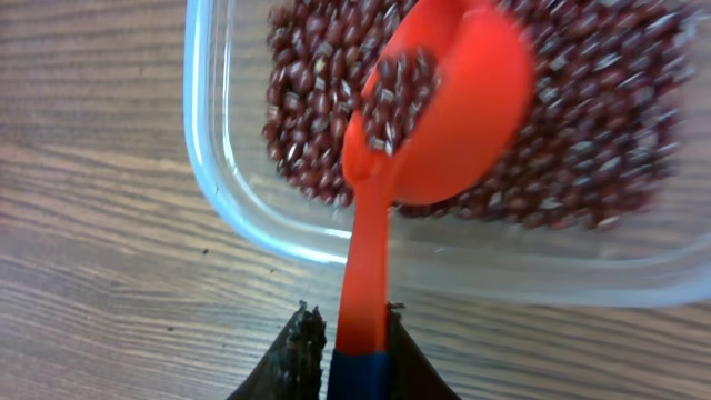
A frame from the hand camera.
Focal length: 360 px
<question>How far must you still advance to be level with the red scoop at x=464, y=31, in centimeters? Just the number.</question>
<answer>5.9</answer>
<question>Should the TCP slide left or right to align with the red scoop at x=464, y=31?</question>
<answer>right</answer>
